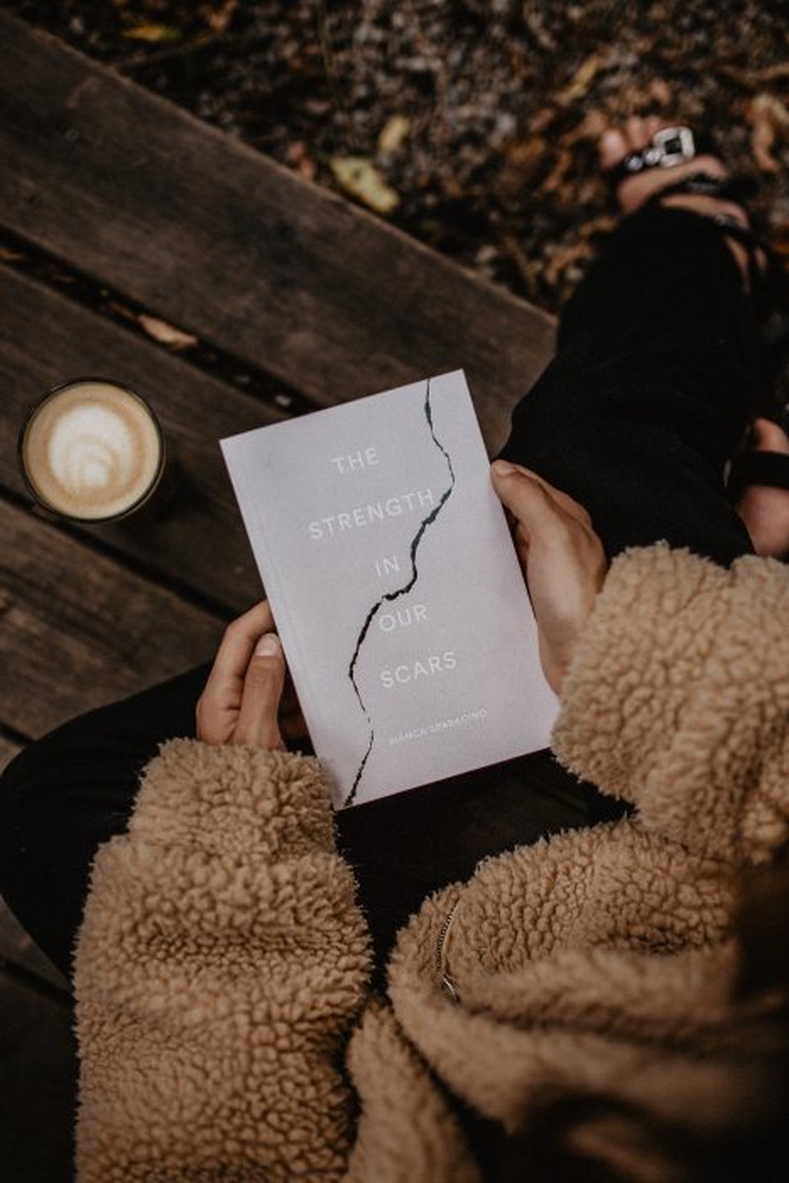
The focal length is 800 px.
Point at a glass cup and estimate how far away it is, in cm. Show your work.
Location: (92, 452)
Opposite edges: (24, 421), (161, 482)
Span in pixels = √((161 - 24)² + (482 - 421)²) = 150 px
True span ≈ 8.3 cm
Distance from the camera = focal length × true span / span in pixels = 800 × 8.3 / 150 = 44.3 cm
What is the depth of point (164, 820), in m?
0.367
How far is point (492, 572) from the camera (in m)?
0.421
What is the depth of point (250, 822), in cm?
36.3
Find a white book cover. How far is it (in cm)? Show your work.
Location: (394, 587)
Opposite edges: (343, 404), (445, 776)
Span in pixels = √((445 - 343)² + (776 - 404)²) = 386 px
True span ≈ 20.2 cm
Distance from the camera = focal length × true span / span in pixels = 800 × 20.2 / 386 = 41.9 cm
